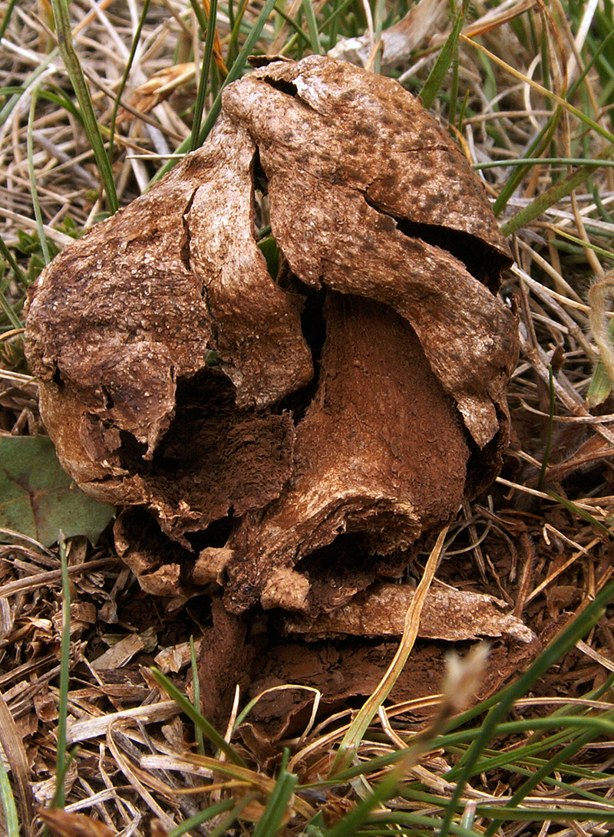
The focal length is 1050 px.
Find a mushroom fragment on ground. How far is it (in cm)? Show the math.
Position in the image: (290, 353)
Opposite edges: (185, 596), (391, 81)
Size in the image = √((391 − 185)² + (596 − 81)²) = 555 px
Real size ≈ 8.6 cm
Depth = focal length × real size / size in the image = 1050 × 8.6 / 555 = 16.3 cm
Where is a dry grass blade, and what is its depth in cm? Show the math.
Position in the image: (393, 667)
Opposite edges: (335, 774), (447, 526)
Size in the image = √((447 − 335)² + (774 − 526)²) = 272 px
Real size ≈ 4.1 cm
Depth = focal length × real size / size in the image = 1050 × 4.1 / 272 = 15.8 cm
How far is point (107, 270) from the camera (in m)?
0.164
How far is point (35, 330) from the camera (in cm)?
16.7
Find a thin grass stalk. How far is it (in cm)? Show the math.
Position in the image: (64, 686)
Opposite edges: (61, 535), (61, 808)
Size in the image = 808 − 535 = 273 px
Real size ≈ 3.6 cm
Depth = focal length × real size / size in the image = 1050 × 3.6 / 273 = 13.8 cm
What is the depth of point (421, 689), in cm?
16.4
